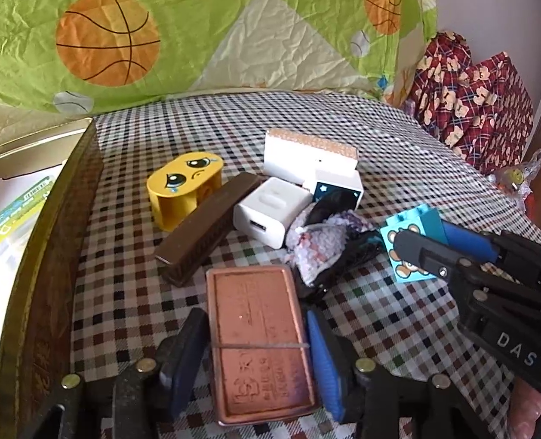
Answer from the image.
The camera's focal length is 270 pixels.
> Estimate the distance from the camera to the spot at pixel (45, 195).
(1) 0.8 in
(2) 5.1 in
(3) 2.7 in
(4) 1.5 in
2
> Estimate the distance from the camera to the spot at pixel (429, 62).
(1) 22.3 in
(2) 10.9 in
1
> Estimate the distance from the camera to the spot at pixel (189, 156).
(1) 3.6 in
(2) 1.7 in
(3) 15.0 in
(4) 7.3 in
4
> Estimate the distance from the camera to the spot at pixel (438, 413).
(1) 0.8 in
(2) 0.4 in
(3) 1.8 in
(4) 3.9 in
3
